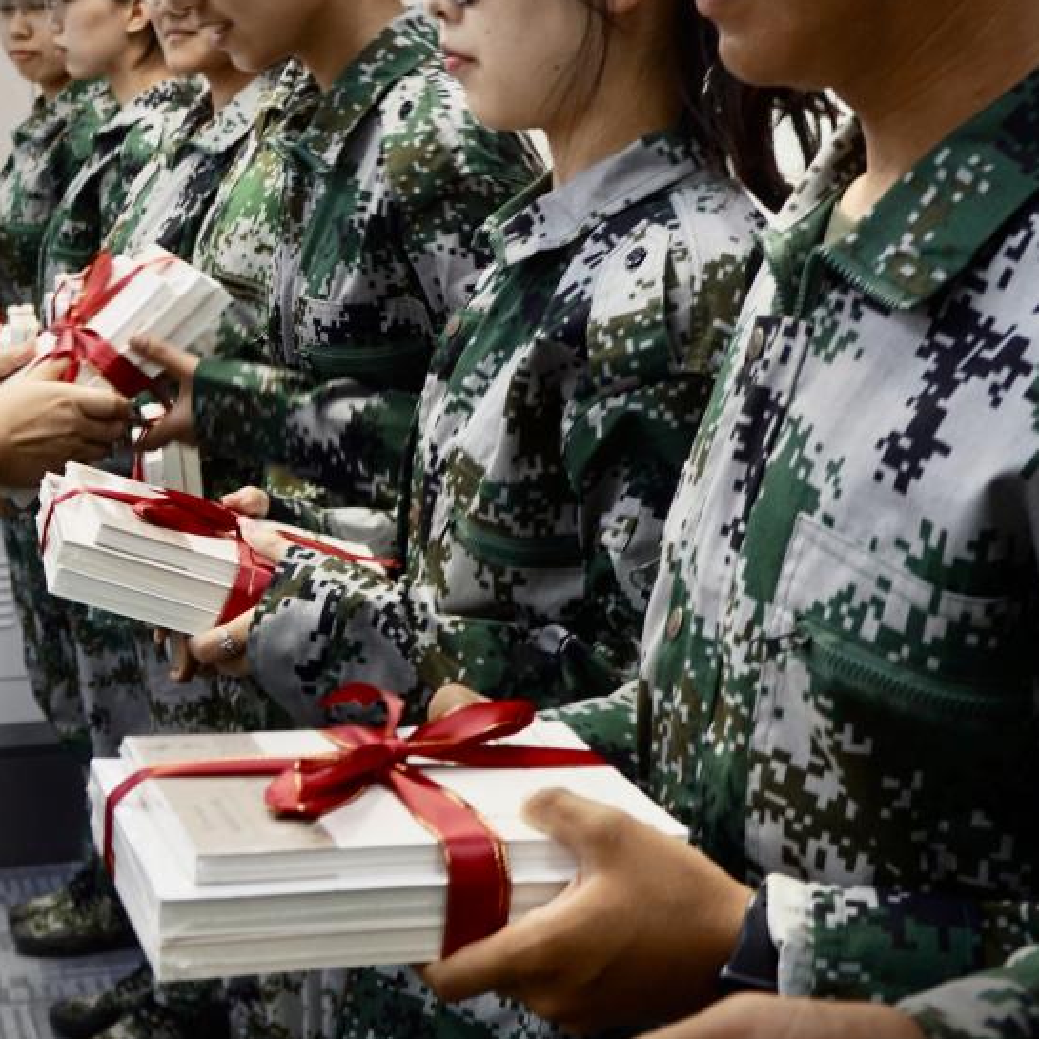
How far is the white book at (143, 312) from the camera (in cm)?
253.5
